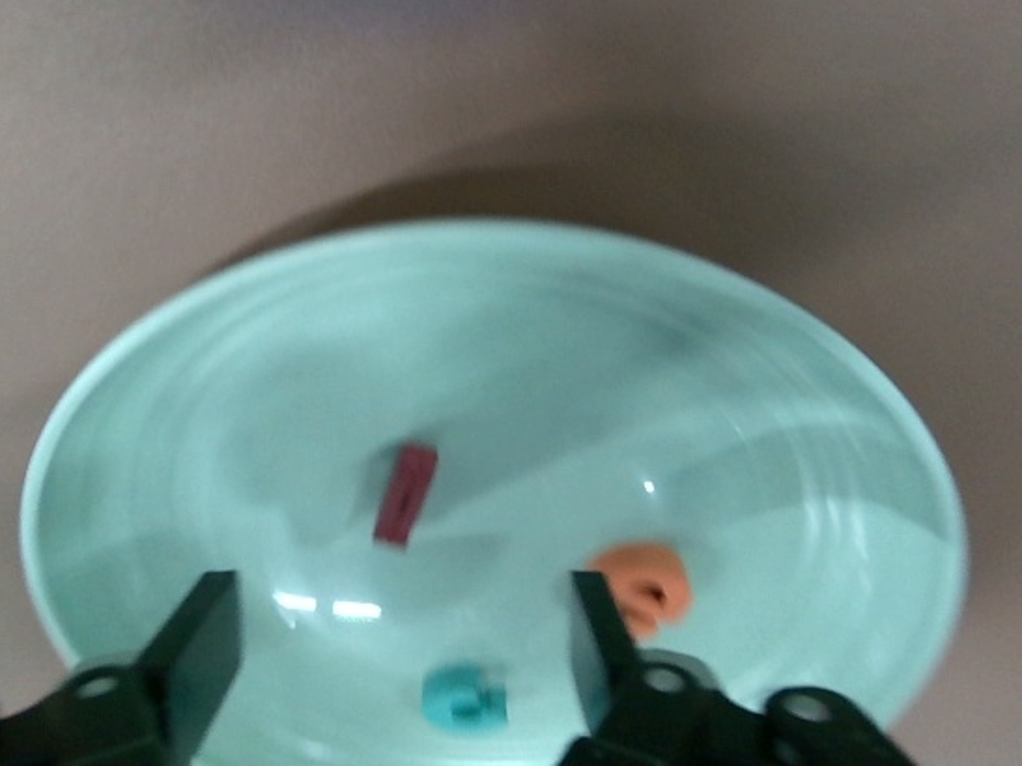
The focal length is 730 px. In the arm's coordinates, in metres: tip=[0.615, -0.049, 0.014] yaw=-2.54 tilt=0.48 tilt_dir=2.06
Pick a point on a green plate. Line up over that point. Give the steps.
Green plate: pixel (219, 411)
Going straight down, the gripper lands at: (409, 562)
Error right in the image ≈ -0.037 m
Error up in the image ≈ 0.046 m
Image right, in the arm's axes = (cos(yaw), sin(yaw)) = (cos(-2.54), sin(-2.54)) = (-0.824, -0.566)
Image up, in the arm's axes = (-sin(yaw), cos(yaw)) = (0.566, -0.824)
Move = error right × image right + error up × image up = -0.037 × (-0.824, -0.566) + 0.046 × (0.566, -0.824) = (0.057, -0.017) m
Target = tip + move = (0.615, -0.049) + (0.057, -0.017) = (0.672, -0.066) m
Length of the move = √(0.057² + (-0.017)²) = 0.059 m
Lined up to begin with (within 0.02 m)? 0.059 ≥ 0.02, so no
